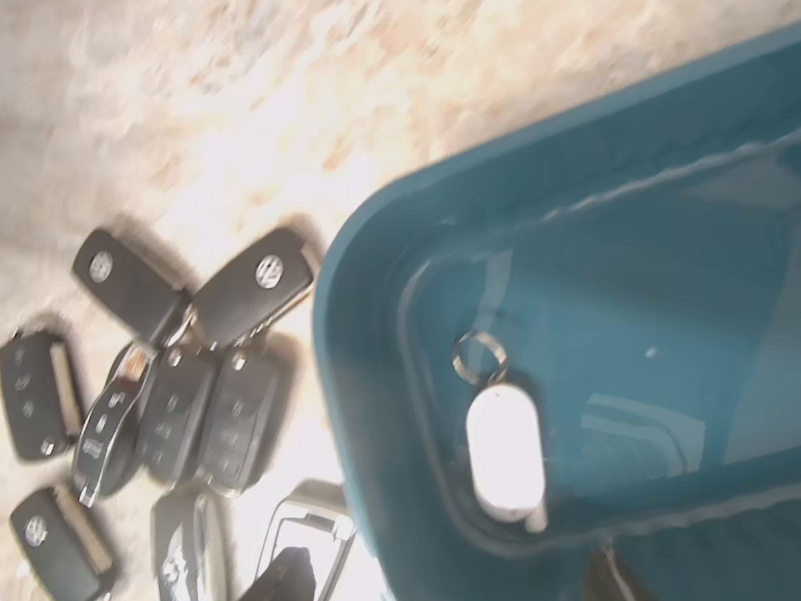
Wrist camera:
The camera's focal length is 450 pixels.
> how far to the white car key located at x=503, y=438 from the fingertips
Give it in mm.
103 millimeters
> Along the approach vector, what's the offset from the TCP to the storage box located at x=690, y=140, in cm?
12.8 centimeters
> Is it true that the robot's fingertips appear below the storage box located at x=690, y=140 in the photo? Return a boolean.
true
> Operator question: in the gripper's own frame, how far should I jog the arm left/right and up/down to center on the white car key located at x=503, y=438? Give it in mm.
right by 23 millimeters; down by 49 millimeters
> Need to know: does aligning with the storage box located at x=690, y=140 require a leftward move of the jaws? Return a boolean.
false
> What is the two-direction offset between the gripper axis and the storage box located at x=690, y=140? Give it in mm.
right by 97 millimeters; up by 61 millimeters
